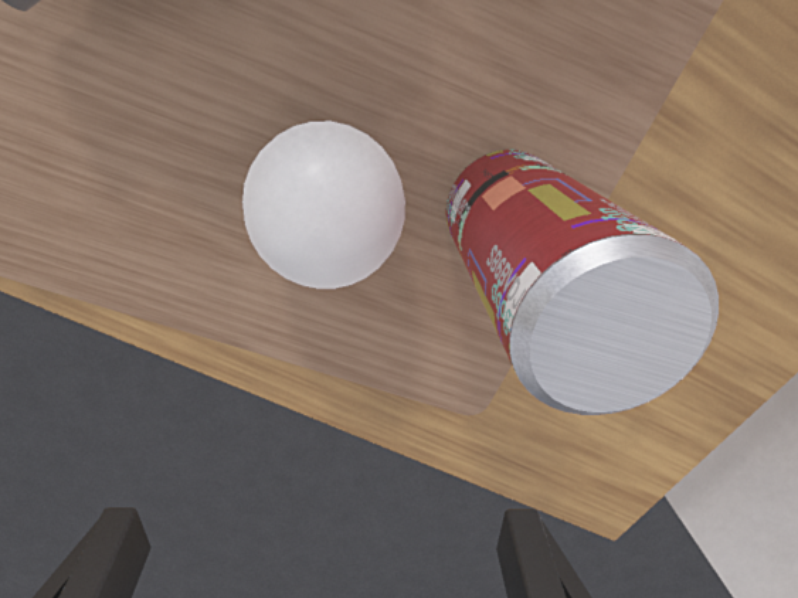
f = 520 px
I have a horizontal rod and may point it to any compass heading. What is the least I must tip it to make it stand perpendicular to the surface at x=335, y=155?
about 40 deg
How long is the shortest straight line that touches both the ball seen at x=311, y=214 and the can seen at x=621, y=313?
about 0.022 metres
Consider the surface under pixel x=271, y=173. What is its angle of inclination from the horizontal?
about 50 deg
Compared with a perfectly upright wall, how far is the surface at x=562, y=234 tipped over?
about 0 deg
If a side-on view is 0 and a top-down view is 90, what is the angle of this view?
about 65 deg
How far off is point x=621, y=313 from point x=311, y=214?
about 0.107 metres
